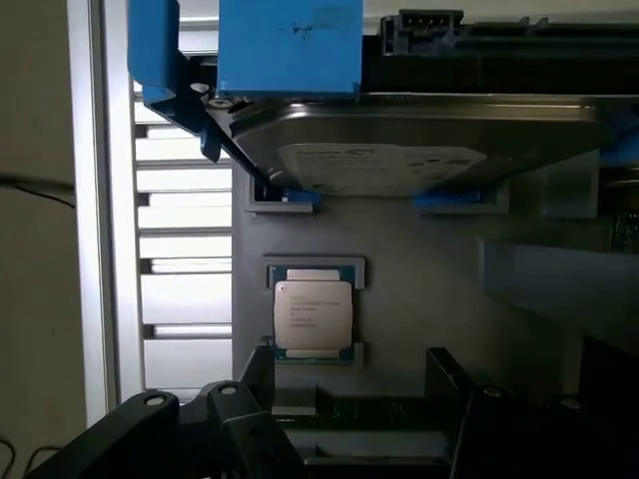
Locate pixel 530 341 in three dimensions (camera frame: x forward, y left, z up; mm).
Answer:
(225, -122, -57)

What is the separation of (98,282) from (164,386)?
0.243ft

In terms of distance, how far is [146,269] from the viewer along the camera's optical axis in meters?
0.237

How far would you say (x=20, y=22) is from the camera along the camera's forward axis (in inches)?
41.76

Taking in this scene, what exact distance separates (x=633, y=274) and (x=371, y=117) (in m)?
0.088

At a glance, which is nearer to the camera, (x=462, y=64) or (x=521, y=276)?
(x=462, y=64)

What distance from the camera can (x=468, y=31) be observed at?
7.4cm

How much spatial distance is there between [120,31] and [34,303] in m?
1.138

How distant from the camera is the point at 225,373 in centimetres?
23.5

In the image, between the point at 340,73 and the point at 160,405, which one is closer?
the point at 340,73

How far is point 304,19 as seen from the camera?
7.0cm

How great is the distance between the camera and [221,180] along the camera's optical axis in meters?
0.231

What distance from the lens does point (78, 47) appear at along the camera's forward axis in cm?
22.6

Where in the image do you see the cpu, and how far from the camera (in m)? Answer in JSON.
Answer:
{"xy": [312, 314], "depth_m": 0.212}

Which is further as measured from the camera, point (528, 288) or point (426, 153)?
point (528, 288)

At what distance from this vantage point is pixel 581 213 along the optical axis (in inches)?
7.58

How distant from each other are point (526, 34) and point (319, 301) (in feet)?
0.525

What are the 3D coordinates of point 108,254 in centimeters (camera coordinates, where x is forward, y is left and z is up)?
(23.6, 12.8, -0.7)
